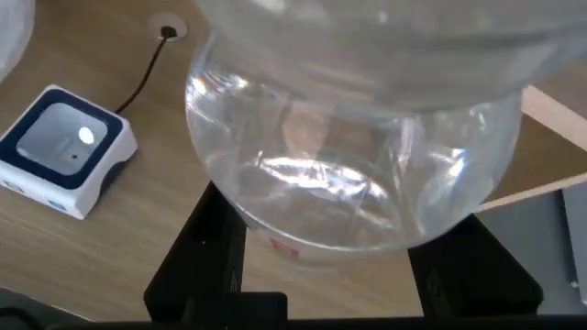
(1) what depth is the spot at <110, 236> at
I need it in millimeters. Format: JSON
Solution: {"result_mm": 342}
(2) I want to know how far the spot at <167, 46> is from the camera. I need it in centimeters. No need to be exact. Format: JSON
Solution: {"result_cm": 46}
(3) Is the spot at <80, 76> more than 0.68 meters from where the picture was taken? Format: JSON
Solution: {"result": false}
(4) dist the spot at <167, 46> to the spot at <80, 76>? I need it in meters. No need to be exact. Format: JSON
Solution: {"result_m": 0.13}
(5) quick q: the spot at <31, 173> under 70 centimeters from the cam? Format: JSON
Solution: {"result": true}
